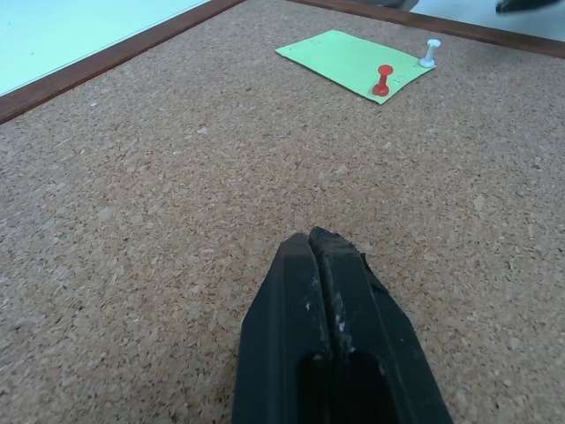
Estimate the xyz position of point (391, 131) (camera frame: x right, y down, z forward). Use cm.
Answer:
(4.6, -3.6, 14.7)

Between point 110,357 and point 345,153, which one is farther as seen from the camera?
point 345,153

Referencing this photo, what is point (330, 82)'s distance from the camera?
174 millimetres

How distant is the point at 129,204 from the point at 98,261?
2.3 cm

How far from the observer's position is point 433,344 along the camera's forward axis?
88mm

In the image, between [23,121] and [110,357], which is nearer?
[110,357]

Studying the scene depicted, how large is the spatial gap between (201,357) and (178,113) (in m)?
0.110

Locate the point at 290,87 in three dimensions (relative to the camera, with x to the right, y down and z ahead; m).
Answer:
(0.004, -0.063, 0.170)

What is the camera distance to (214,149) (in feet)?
0.454

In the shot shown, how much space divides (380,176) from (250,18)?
0.165m

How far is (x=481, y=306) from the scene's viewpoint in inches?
3.73

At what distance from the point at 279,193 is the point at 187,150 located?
0.044 m

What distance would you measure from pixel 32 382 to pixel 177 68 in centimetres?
15.6

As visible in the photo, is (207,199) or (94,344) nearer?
(94,344)

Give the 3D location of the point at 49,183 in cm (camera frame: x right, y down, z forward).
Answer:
(-8.6, -1.2, 12.6)

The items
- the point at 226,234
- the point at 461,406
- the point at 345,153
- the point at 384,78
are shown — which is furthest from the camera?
the point at 384,78

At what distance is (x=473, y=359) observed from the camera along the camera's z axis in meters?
0.086

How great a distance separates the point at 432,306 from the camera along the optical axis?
95mm

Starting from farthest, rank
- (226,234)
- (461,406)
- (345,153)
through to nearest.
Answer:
(345,153) → (226,234) → (461,406)

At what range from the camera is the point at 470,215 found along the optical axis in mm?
116

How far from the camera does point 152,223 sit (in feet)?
0.374

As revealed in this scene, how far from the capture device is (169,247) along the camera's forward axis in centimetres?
10.8

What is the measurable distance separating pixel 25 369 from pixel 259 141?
0.104 m
